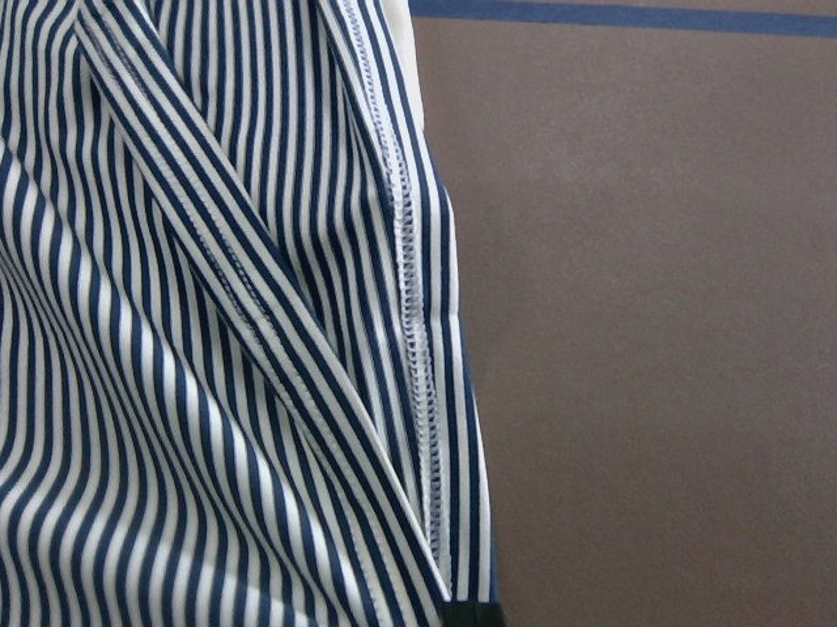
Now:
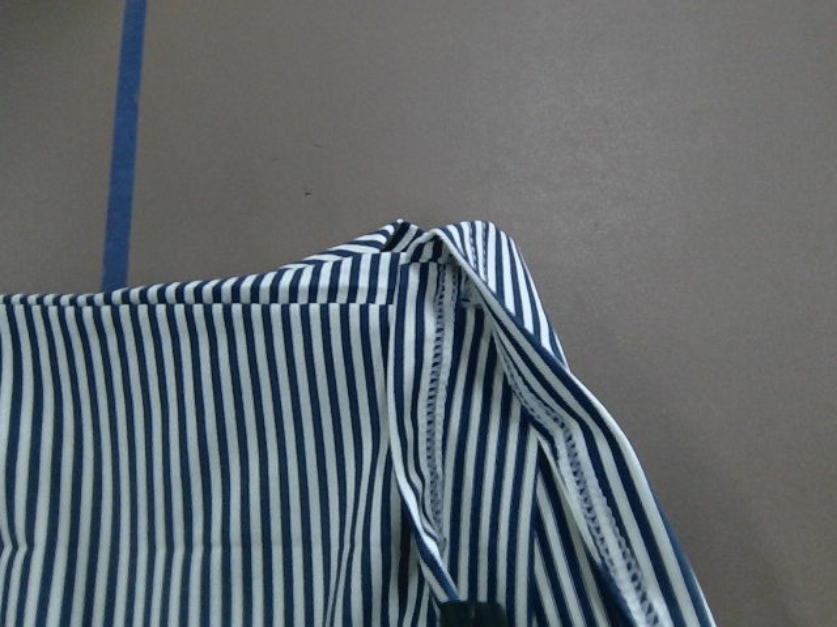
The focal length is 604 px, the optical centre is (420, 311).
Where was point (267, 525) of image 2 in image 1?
out of view
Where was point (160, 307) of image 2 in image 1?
out of view
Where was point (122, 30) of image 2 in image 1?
out of view
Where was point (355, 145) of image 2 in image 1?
out of view
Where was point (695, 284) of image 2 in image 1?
out of view
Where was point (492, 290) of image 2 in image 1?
out of view
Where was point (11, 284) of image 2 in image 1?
out of view
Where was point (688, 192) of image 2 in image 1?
out of view
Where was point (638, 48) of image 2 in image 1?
out of view
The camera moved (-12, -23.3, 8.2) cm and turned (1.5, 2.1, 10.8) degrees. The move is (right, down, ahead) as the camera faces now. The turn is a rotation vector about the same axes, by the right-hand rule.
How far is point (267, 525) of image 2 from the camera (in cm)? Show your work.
In image 1: out of view, so can't triangulate
Depth by eye ≈ 18.9 cm
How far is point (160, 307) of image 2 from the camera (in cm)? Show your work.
In image 1: out of view, so can't triangulate
Depth by eye ≈ 19.7 cm
